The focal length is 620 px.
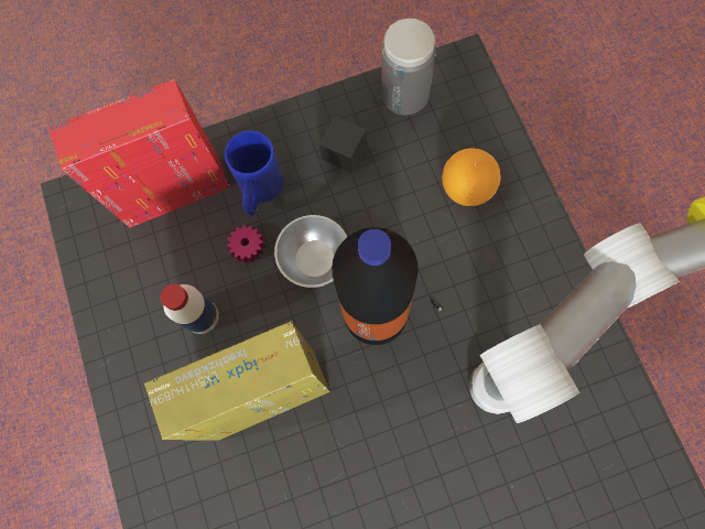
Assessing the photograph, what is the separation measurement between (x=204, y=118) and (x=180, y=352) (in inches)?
51.35

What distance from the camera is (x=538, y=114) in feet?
6.393

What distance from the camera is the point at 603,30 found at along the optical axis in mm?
2022

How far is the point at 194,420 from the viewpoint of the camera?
606 millimetres

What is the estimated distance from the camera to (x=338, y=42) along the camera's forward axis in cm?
204.8

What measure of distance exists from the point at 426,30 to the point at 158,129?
14.55 inches

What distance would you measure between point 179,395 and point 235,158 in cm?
37.3

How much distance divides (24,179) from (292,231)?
1464mm

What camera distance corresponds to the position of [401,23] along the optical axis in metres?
0.820

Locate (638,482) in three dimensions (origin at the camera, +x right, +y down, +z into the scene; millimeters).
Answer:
(361, 275, 783)

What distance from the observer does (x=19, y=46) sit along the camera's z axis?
2.093 m

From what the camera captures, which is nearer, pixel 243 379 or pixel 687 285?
pixel 243 379

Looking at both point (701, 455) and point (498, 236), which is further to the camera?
point (701, 455)

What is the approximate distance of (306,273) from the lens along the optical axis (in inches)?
34.26

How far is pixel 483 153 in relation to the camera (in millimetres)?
841

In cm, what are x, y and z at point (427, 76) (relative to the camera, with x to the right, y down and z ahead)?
(10.4, -25.8, 85.3)
